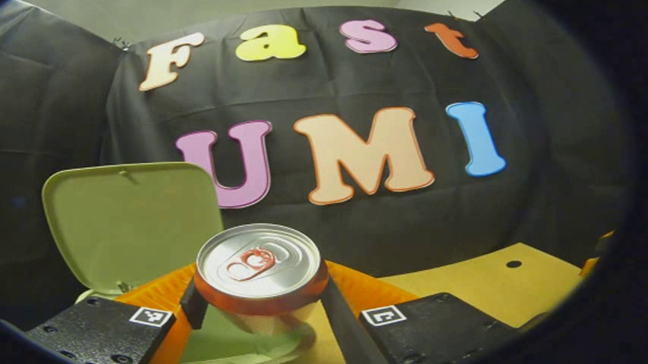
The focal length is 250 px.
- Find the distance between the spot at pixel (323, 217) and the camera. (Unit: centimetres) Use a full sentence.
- The depth of the spot at pixel (323, 217) is 67.6 centimetres.
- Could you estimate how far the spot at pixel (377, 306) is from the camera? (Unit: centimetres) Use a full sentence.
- Along the camera's viewing axis, the spot at pixel (377, 306) is 9.2 centimetres out.
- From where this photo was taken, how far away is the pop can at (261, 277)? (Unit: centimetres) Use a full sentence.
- The pop can at (261, 277) sits 10.4 centimetres from the camera.
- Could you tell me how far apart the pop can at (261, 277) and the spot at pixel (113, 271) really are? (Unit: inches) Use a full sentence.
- A straight line from the pop can at (261, 277) to the spot at pixel (113, 271) would be 9.1 inches long.
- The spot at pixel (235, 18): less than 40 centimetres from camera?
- no
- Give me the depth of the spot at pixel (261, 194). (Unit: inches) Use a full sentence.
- The camera is separated from the spot at pixel (261, 194) by 25.9 inches.
